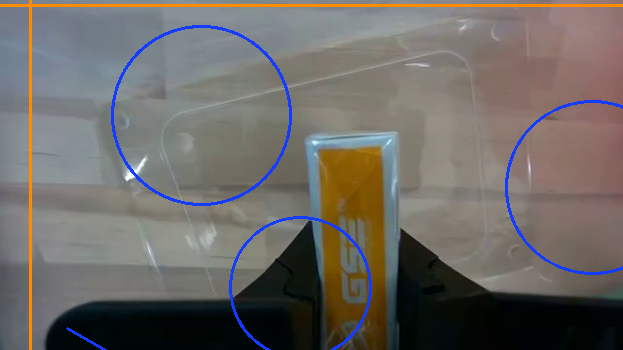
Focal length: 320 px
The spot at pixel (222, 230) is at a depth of 16.6 cm.
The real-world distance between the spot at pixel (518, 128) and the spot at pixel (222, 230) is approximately 15.8 cm.
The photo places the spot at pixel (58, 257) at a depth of 16.8 cm.
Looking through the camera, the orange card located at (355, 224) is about 6.8 cm away.
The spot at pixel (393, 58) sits 14.5 cm from the camera.
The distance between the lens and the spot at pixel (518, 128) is 15.4 cm.
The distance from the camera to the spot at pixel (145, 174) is 15.7 cm.
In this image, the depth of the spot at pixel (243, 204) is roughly 16.2 cm.
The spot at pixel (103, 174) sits 15.7 cm from the camera.
